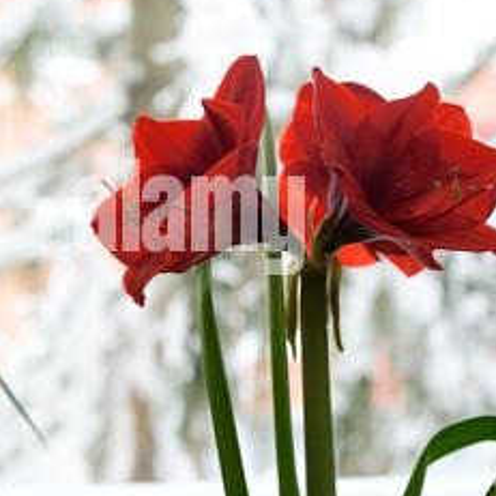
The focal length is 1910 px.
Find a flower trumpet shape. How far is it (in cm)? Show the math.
Location: (190, 185)
Endpoints: (125, 288), (260, 69)
Apparent span = √((260 − 125)² + (288 − 69)²) = 257 px
Real span ≈ 14.9 cm
Distance = focal length × real span / apparent span = 1910 × 14.9 / 257 = 110.7 cm
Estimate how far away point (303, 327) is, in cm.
112.9
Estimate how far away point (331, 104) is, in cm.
109.8
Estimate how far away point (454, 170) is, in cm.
108.9
